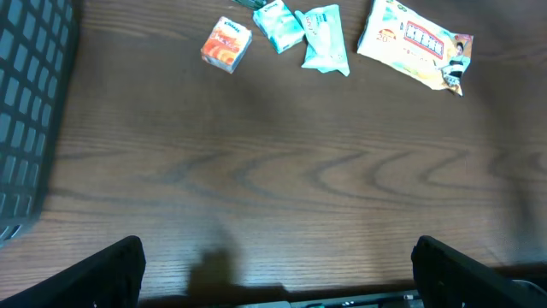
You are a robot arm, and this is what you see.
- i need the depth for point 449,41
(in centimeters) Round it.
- Around 47 cm.
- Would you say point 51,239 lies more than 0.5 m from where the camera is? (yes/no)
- No.
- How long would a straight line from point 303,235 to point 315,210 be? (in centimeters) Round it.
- Around 4 cm.
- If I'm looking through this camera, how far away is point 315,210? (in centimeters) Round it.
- Around 42 cm.
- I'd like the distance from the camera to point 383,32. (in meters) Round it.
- Around 0.46 m.
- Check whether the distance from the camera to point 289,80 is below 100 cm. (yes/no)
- Yes.
